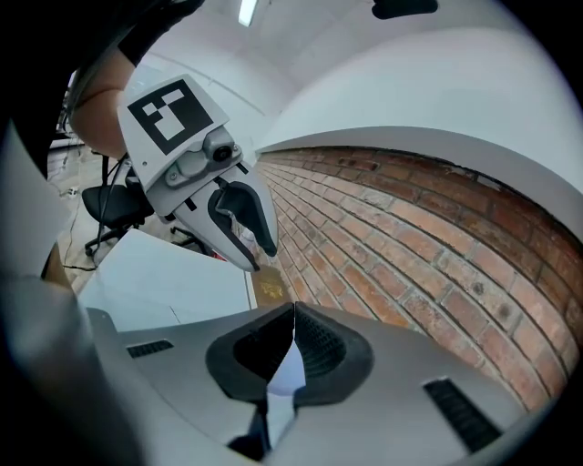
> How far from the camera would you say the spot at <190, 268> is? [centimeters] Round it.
40cm
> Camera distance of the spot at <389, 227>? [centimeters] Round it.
36cm
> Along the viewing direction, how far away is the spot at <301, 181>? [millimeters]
872mm
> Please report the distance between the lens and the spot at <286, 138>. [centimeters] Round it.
106cm
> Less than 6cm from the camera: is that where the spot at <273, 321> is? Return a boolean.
false
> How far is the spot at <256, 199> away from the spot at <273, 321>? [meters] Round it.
0.12m
